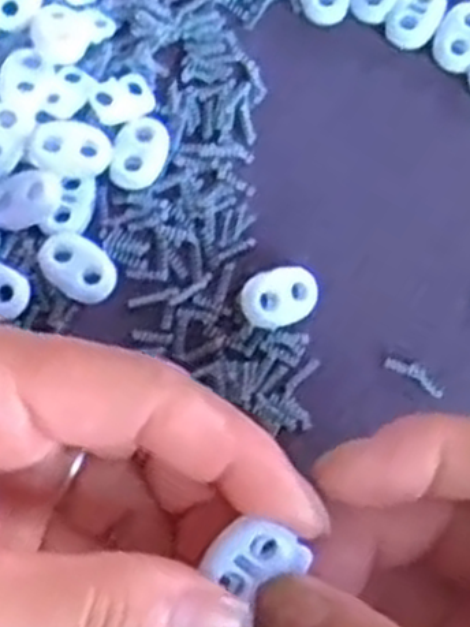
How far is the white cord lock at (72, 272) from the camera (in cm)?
29.1
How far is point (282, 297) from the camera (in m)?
0.287
